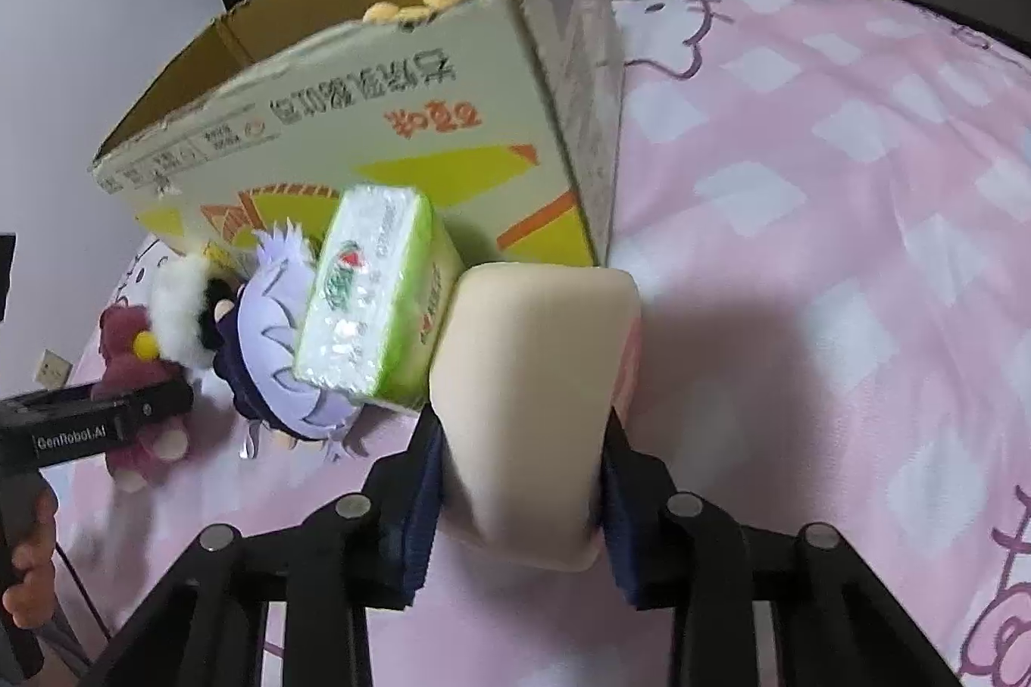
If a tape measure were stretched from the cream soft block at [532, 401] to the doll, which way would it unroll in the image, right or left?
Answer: left
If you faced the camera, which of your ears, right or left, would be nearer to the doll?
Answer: right
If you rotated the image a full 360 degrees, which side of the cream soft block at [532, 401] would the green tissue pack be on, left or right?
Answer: left
